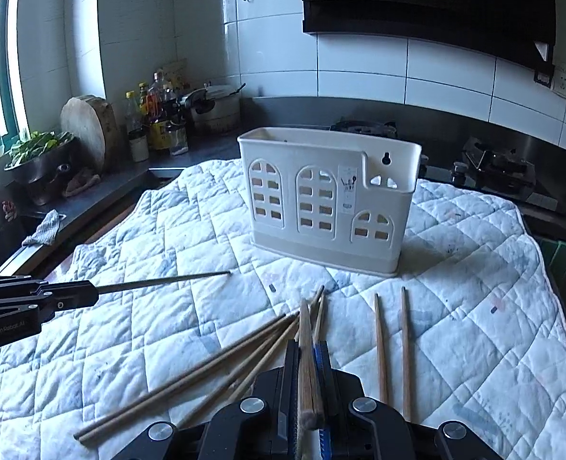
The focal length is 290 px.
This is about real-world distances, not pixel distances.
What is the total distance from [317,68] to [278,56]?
16.4cm

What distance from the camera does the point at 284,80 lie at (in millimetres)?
1074

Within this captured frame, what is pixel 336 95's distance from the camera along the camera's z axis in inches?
40.88

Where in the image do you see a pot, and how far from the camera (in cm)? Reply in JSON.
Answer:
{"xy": [212, 111], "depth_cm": 100.5}

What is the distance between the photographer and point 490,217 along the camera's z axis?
0.43 m

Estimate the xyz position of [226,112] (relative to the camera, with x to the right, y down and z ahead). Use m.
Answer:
(-0.216, -0.449, 1.041)

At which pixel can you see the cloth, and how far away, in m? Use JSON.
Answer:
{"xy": [160, 340], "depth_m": 0.261}

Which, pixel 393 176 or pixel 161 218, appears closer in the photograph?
pixel 393 176

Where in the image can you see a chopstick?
[306,328]

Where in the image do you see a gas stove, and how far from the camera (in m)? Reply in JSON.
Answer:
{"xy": [499, 165], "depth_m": 0.665}

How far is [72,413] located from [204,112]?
3.239 feet

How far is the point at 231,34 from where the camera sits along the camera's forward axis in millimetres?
1028

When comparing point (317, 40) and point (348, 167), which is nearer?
point (348, 167)

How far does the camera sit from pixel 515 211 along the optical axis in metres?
0.45

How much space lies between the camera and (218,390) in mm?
210

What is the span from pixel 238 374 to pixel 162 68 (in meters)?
1.27

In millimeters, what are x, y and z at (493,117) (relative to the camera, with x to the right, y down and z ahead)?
(753, -453, 828)

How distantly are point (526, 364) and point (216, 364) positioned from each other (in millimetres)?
303

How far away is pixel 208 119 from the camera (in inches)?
40.24

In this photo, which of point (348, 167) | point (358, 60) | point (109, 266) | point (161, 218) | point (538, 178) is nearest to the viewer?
point (348, 167)

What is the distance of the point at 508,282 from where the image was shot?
0.29 meters
